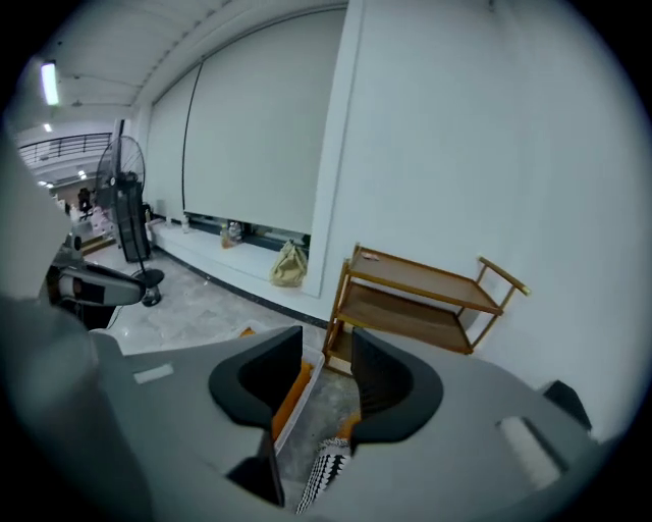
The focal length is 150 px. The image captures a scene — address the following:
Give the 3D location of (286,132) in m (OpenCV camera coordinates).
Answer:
(-0.251, -0.825, 0.825)

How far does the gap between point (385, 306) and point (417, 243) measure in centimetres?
35.1

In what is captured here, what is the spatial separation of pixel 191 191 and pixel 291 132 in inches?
56.08

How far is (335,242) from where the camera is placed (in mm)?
842

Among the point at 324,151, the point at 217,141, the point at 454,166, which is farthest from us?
the point at 217,141

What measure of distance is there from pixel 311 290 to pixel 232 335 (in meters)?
0.679

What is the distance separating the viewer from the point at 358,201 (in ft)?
2.399

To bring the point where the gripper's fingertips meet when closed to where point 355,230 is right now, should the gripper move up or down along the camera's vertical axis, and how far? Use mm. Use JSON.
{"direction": "up", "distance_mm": 196}

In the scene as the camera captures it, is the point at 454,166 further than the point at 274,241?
No

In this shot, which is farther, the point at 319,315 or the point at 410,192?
the point at 319,315

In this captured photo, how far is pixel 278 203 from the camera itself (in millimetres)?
1033

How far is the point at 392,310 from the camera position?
69.1 cm

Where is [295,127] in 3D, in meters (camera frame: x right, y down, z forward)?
(-0.186, -0.828, 0.797)

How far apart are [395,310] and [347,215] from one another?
531 mm

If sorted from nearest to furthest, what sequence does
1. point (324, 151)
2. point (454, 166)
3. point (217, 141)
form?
point (454, 166)
point (324, 151)
point (217, 141)

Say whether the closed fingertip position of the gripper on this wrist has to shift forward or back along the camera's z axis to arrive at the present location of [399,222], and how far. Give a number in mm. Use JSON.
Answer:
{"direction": "forward", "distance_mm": 590}

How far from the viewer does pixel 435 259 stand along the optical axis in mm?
687

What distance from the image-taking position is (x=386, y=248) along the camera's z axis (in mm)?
761

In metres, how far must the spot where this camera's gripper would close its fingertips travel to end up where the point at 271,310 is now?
1.257

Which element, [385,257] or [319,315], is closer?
[385,257]

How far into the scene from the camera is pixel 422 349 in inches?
2.51

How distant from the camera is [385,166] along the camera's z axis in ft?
2.070

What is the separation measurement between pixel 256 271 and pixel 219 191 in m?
0.840

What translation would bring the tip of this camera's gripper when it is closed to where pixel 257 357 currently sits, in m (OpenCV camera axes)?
(-0.023, -0.009, -0.049)

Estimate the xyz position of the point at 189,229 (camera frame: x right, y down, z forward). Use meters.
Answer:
(-1.833, -0.387, 1.678)

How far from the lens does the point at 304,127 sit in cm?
78.3

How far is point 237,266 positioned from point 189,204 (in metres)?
1.151
